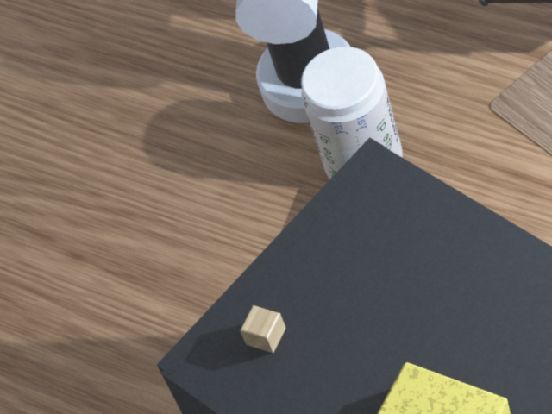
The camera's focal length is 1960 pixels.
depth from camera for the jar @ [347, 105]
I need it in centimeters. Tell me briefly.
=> Close to 193 cm.
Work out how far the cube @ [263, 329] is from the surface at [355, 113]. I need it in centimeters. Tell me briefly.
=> Around 42 cm, point to point.
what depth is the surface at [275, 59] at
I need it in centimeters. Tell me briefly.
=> It's 207 cm away.
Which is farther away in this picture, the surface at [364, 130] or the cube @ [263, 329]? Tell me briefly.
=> The surface at [364, 130], by depth.
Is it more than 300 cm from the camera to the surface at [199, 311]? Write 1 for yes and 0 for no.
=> 0
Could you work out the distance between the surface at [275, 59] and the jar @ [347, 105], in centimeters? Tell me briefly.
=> Best guess: 17 cm.
